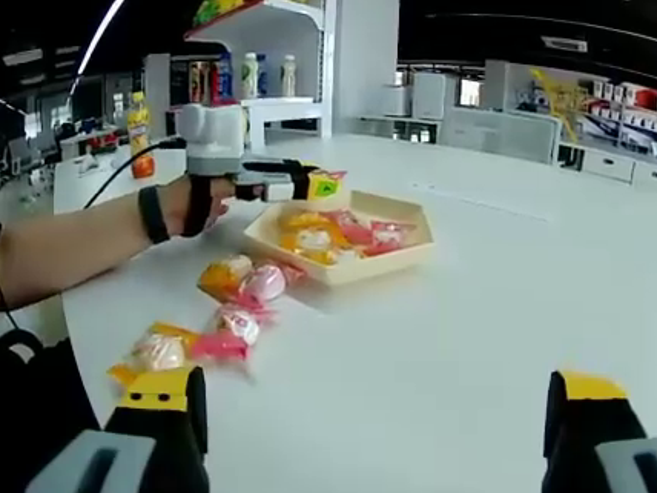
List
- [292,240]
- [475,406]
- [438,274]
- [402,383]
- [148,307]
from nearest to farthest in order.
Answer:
[475,406]
[402,383]
[148,307]
[438,274]
[292,240]

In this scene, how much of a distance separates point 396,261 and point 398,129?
122.10 inches

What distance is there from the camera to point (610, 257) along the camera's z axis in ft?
1.017

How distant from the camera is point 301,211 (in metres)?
0.431

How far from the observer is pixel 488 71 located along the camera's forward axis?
17.781ft

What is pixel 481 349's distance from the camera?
214 mm

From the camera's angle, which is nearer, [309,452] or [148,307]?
[309,452]

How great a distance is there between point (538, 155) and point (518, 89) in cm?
620.8

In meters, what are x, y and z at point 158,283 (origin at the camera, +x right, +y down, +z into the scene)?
(-0.181, 0.041, 0.307)

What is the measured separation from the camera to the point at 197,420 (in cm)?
8.5

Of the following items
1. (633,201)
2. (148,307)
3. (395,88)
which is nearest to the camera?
(148,307)

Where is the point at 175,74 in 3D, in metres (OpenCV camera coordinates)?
(-3.422, -3.532, 5.656)

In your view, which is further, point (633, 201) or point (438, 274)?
point (633, 201)

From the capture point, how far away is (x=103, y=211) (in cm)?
30.3

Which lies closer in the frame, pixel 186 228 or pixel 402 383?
pixel 402 383

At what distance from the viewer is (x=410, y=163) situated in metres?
0.816

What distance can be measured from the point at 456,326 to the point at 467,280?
7.5cm

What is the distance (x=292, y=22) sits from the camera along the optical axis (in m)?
1.049

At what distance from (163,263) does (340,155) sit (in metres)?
0.674

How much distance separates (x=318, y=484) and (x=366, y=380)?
82 millimetres

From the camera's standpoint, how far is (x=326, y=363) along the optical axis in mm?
216

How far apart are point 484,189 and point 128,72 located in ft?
23.901

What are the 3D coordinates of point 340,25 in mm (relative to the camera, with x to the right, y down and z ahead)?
(39, -2000, 2444)
